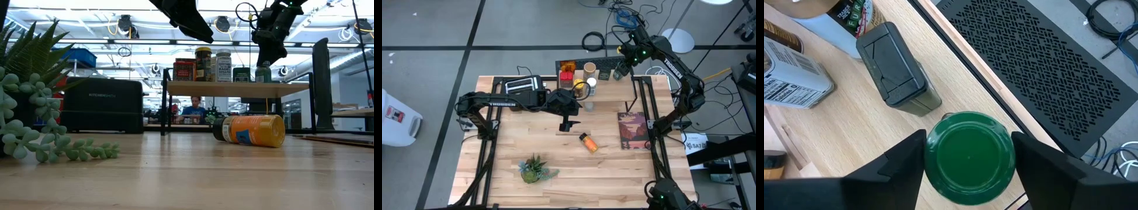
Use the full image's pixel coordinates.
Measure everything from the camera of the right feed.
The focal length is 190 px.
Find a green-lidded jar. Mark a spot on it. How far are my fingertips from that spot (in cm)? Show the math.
Where the fingertips would meet: pixel (970, 138), depth ≈ 10.9 cm
Green-lidded jar: pixel (968, 157), depth ≈ 8.9 cm
Ahead = object depth − fingertip depth = 8.9 − 10.9 = -2.0 cm
Right of the fingertips ≈ -0.3 cm
Down from the fingertips ≈ 0.6 cm
Total distance = √(ahead² + right² + down²) = √((-2.0)² + (-0.3)² + 0.6²) = 2.1 cm
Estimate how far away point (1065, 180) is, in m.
0.064
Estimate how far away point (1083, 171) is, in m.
0.064
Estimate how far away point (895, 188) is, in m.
0.060
